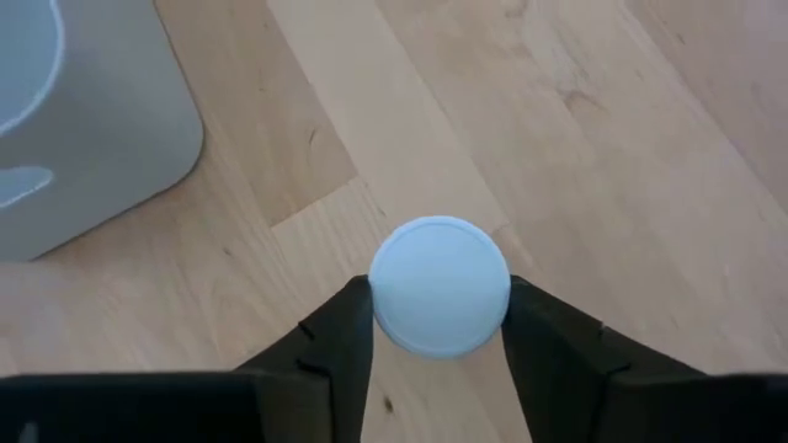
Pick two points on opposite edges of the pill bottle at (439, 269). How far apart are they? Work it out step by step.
True span ≈ 3.3 cm
Edge pixels: (439, 215), (439, 357)
Span in pixels = 357 - 215 = 142 px
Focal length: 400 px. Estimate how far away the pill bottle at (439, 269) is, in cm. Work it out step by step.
Distance from the camera = focal length * true span / span in pixels = 400 * 3.3 / 142 = 9.3 cm
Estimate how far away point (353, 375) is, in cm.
7.7
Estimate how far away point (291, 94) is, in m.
0.19
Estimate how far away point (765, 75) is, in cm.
16.0
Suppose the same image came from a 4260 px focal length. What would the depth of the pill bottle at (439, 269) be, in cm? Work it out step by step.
Distance from the camera = focal length * true span / span in pixels = 4260 * 3.3 / 142 = 99.0 cm
